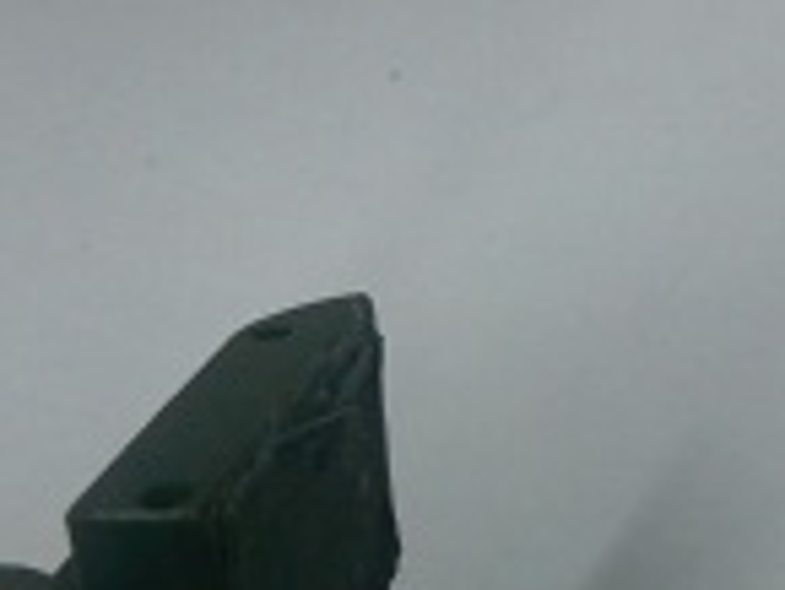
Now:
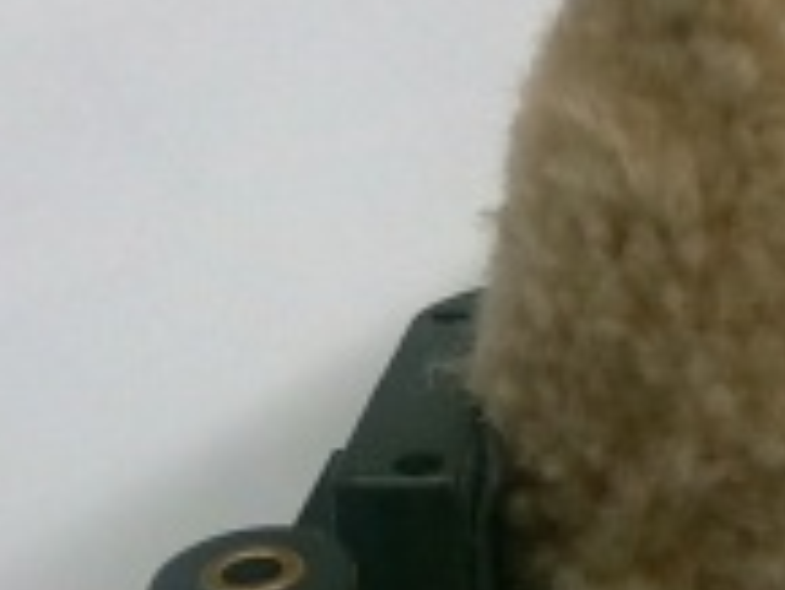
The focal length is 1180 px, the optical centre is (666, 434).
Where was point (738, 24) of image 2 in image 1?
out of view
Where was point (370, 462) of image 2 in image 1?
on the gripper
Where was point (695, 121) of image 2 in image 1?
out of view
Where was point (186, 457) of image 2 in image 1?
out of view
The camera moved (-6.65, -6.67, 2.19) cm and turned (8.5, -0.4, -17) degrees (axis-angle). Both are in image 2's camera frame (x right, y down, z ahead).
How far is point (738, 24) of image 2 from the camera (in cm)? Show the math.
In image 1: out of view, so can't triangulate
Estimated depth ≈ 7.1 cm
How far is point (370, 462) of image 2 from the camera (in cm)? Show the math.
In image 1: it moves with the camera, so can't triangulate
Estimated depth ≈ 8.4 cm
